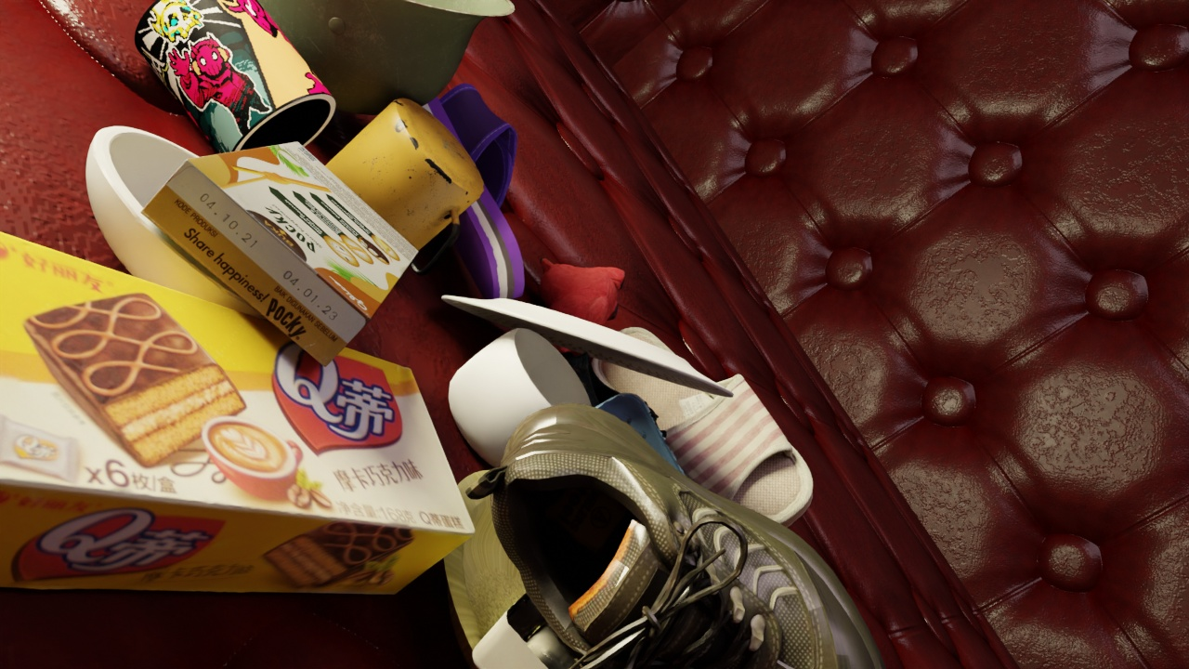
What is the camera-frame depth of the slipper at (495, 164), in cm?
78.0
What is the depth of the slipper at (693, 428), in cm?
82.7
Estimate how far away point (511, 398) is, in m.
0.599
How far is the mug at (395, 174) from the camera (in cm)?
66.3
